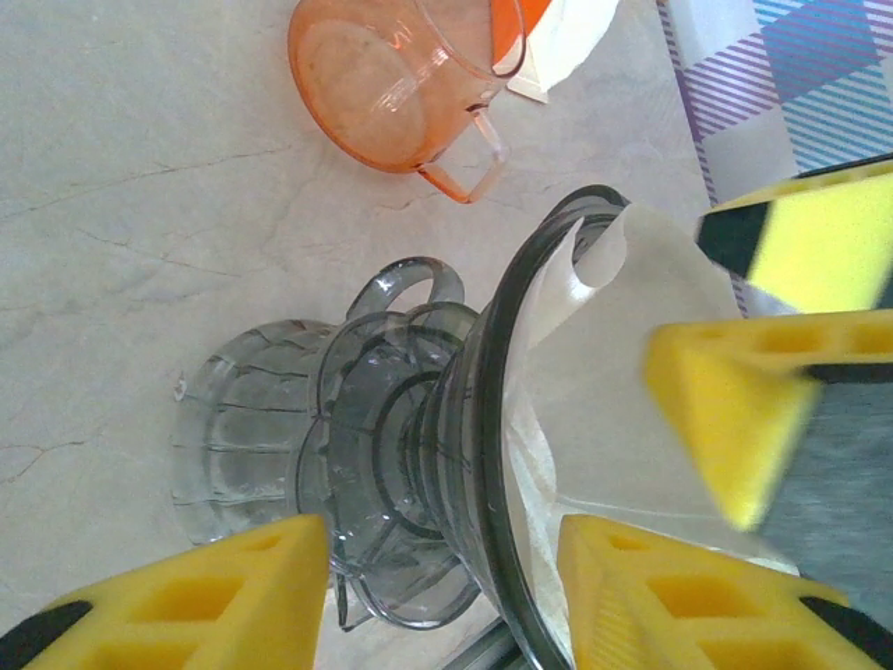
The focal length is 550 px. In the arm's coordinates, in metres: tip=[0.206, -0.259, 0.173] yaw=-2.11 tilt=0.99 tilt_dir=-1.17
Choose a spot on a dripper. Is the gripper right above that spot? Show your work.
Dripper: pixel (405, 461)
Spot straight below the gripper: (443, 544)
Gap right in the picture ≈ 0.031 m (as if seen from straight overhead; perspective puts the point's pixel left of the landing spot)
Gap up in the picture ≈ 0.017 m
Picture right, in the arm's axes = (cos(yaw), sin(yaw)) = (cos(-2.11), sin(-2.11)) = (-0.513, -0.858)
Picture up, in the arm's axes = (-sin(yaw), cos(yaw)) = (0.858, -0.513)
Move = gap right * picture right + gap up * picture up = 0.031 * (-0.513, -0.858) + 0.017 * (0.858, -0.513) = (-0.001, -0.035) m
Goal = tip + move = (0.206, -0.259) + (-0.001, -0.035) = (0.205, -0.294) m
Length of the move = sqrt((-0.001)^2 + (-0.035)^2) = 0.035 m
Lined up (within 0.02 m)? 0.035 >= 0.02, so no
